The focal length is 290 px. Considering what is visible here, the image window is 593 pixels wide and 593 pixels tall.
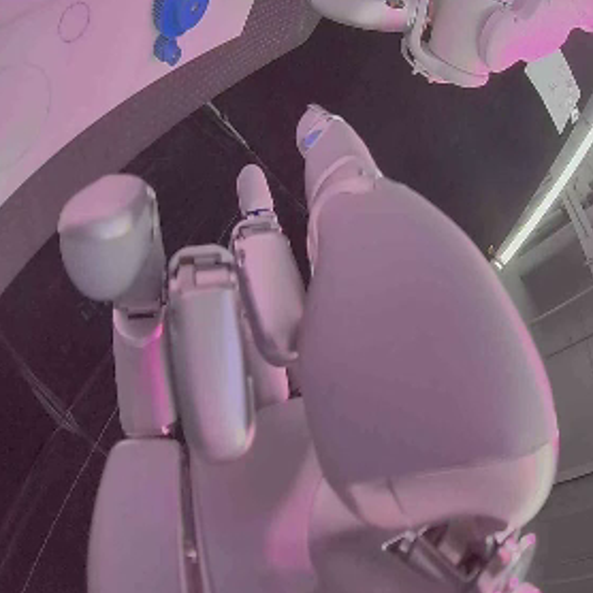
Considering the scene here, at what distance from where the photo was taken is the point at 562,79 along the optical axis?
665 mm

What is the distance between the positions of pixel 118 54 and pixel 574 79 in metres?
1.442

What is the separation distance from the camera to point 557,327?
1.797 meters

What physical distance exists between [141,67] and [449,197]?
3.285ft

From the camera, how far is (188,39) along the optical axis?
245 mm

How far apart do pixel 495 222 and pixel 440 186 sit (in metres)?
0.296

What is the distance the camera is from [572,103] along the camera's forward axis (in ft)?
2.280

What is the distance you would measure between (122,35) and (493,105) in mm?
1097

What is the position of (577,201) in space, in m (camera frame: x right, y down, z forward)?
(2.279, -0.506, 1.574)

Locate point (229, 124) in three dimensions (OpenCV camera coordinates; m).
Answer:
(-0.239, -0.452, 0.890)

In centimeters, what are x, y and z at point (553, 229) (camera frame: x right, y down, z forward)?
(227.3, -37.2, 187.8)

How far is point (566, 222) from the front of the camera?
68.99 inches

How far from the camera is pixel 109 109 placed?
210 millimetres

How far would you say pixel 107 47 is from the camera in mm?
160

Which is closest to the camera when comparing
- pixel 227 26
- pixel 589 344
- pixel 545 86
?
pixel 227 26

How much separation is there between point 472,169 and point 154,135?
39.52 inches

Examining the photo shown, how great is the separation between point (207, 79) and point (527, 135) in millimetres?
1120

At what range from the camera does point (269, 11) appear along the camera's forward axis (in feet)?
1.165

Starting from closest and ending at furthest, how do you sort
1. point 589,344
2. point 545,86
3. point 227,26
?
1. point 227,26
2. point 545,86
3. point 589,344

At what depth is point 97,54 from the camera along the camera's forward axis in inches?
6.09

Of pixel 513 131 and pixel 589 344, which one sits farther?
pixel 589 344
